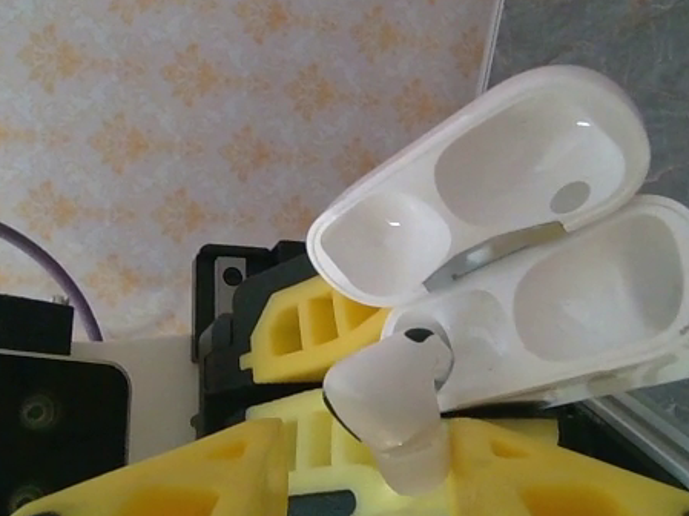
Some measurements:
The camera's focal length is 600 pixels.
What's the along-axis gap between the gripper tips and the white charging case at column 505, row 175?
2.0 centimeters
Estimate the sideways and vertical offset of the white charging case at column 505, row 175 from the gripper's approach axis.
right by 2.2 centimeters / up by 3.7 centimeters
